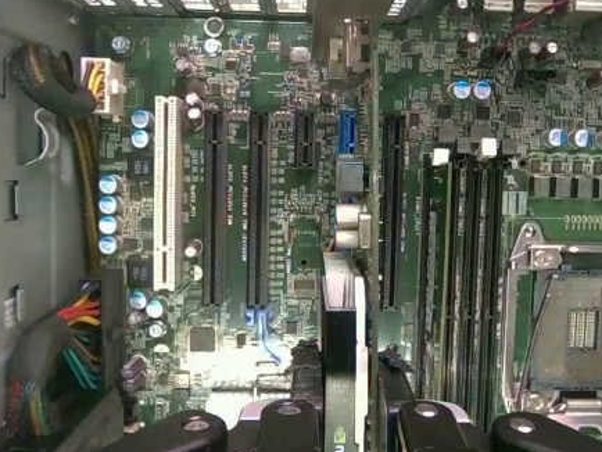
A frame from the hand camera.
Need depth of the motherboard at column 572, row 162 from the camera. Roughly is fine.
~25 cm

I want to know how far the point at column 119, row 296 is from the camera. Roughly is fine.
~25 cm

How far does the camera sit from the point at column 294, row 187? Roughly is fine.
~26 cm

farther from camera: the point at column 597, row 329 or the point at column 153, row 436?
the point at column 597, row 329

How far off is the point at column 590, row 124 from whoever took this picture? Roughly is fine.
~25 cm

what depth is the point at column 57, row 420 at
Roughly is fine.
~21 cm

